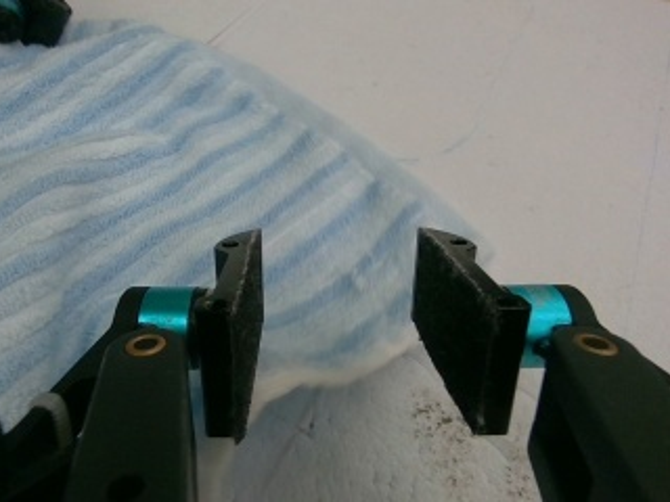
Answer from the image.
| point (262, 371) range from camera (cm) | 13.4 |
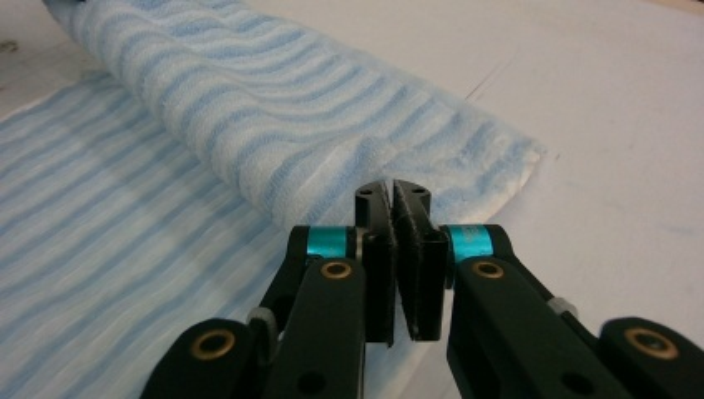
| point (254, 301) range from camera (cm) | 14.5 |
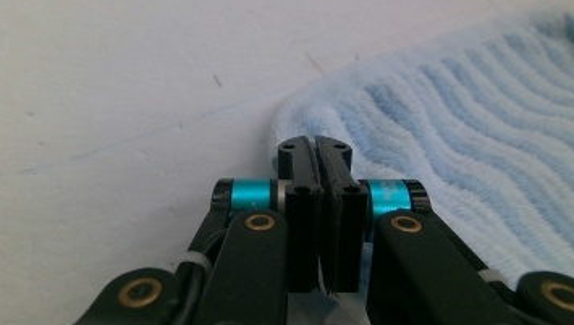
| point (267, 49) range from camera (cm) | 14.6 |
